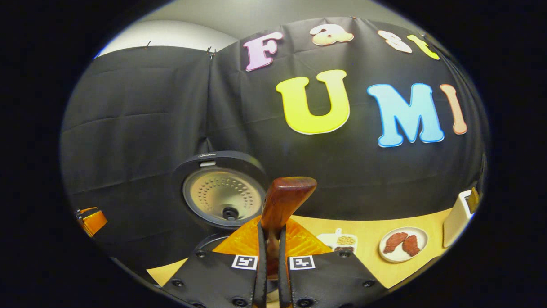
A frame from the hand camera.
Question: Relative to the camera, is point (276, 200) nearer than point (239, 73)?
(a) Yes (b) No
Answer: (a)

Question: depth from camera for point (254, 126)
(a) 76.8 cm (b) 177.6 cm (c) 270.1 cm (d) 116.8 cm
Answer: (a)

Question: Let me know the depth of point (265, 215).
(a) 9.6 cm (b) 19.8 cm
Answer: (a)

Question: Point (194, 148) vs point (384, 103): how much deeper into the scene is the first?
(a) 88.1 cm (b) 23.7 cm (c) 56.8 cm (d) 36.7 cm
Answer: (d)

